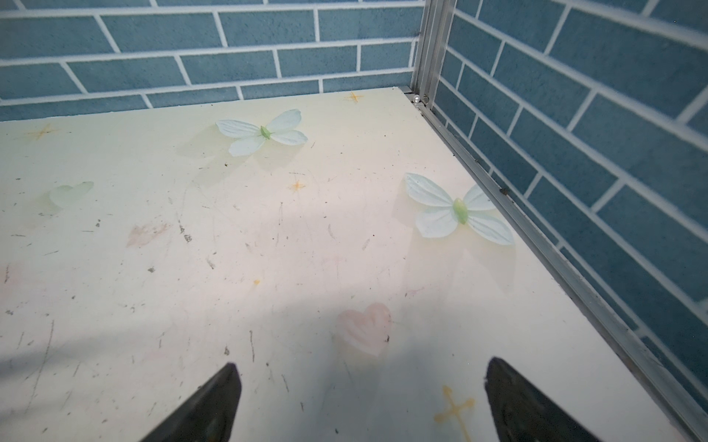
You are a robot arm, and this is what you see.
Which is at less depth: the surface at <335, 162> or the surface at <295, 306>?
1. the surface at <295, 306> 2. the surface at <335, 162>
1. the surface at <295, 306>
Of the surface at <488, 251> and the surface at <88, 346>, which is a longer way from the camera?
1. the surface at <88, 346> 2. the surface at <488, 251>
2. the surface at <488, 251>
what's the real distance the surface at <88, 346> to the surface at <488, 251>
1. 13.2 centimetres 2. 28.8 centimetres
2. 28.8 centimetres
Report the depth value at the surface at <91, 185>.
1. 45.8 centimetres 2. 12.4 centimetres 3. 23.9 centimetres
3. 23.9 centimetres
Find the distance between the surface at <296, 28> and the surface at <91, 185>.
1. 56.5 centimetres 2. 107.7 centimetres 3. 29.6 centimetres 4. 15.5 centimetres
3. 29.6 centimetres
